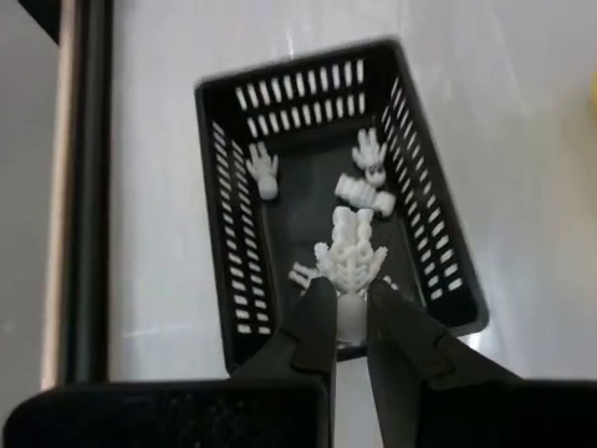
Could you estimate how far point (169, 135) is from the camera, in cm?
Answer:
Close to 28.1 cm.
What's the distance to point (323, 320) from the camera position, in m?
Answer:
Estimated at 0.081 m.
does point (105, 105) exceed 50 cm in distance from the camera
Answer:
no
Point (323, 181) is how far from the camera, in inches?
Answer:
Point (323, 181) sits about 9.7 in away.
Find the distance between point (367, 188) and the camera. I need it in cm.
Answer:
Depth: 22.7 cm.
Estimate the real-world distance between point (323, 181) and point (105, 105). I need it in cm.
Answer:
Straight line: 17.2 cm.
